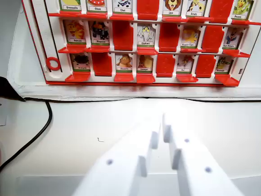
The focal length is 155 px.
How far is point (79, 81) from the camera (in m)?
0.235
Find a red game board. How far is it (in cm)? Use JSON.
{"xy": [149, 82], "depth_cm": 22.9}
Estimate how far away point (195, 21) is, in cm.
20.9
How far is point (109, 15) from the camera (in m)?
0.205
